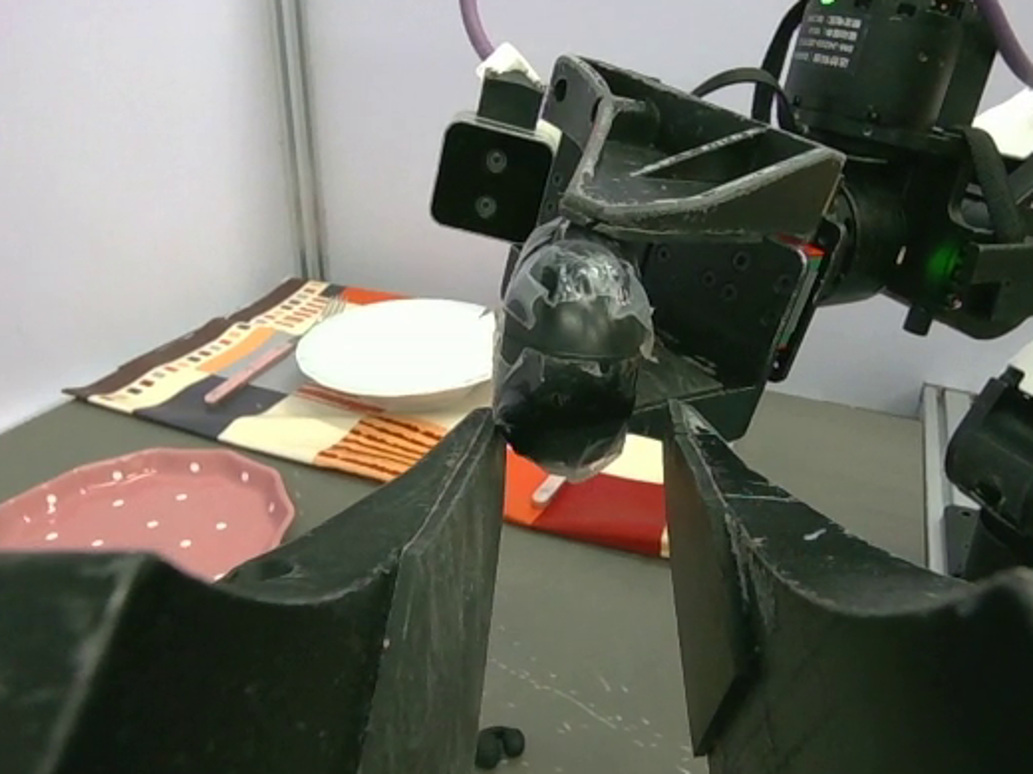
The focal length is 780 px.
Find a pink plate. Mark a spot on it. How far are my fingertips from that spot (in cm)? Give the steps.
Where the fingertips would meet: at (581, 424), depth ≈ 14.9 cm
Pink plate: at (205, 511), depth ≈ 53.2 cm
Ahead = object depth - fingertip depth = 53.2 - 14.9 = 38.3 cm
Right of the fingertips ≈ -25.7 cm
Down from the fingertips ≈ 11.0 cm
Total distance = √(ahead² + right² + down²) = √(38.3² + (-25.7)² + 11.0²) = 47.4 cm
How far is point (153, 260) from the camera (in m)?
0.770
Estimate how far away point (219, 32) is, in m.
0.793
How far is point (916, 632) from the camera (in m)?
0.041
